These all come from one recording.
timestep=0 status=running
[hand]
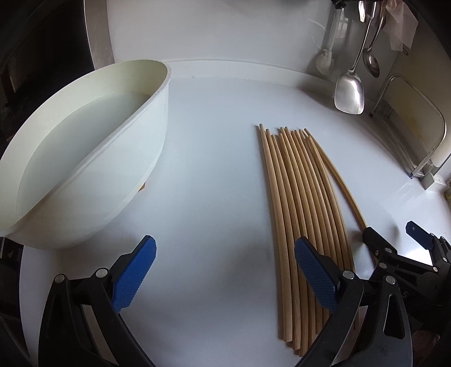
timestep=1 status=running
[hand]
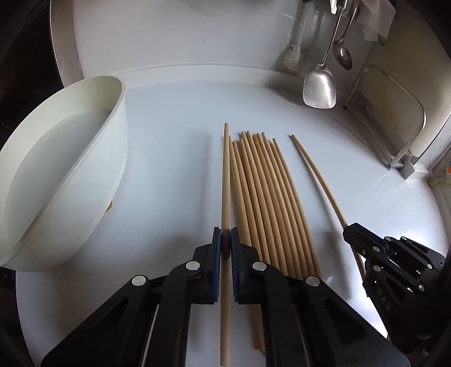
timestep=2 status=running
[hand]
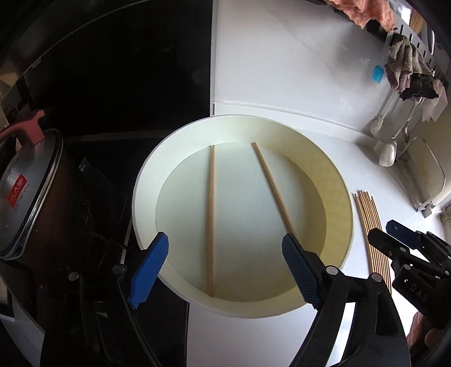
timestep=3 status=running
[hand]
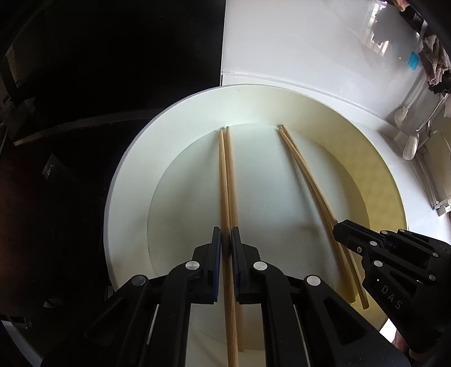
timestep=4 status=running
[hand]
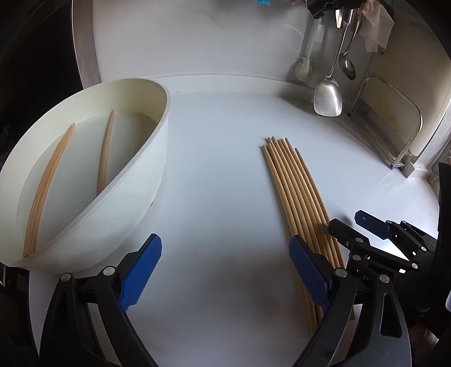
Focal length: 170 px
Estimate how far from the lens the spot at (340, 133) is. 31.1 cm
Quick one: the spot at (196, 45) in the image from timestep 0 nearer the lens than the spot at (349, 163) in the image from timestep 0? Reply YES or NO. NO
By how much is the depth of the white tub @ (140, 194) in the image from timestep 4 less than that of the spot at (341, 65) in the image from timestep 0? 13.7 cm
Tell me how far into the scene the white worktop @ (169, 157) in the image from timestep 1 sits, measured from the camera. 19.5 cm
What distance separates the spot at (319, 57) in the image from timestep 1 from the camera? 27.1 cm
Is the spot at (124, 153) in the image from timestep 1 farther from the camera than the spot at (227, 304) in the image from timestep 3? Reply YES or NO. YES
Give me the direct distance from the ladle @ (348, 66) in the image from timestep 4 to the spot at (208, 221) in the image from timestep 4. 43.9 cm
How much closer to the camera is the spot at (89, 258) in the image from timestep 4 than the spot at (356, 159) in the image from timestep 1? 15.0 cm
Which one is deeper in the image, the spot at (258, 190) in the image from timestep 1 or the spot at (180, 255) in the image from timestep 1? the spot at (258, 190) in the image from timestep 1
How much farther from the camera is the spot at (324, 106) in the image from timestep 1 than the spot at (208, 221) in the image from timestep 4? 13.3 cm
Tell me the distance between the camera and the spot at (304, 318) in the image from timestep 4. 11.2 cm
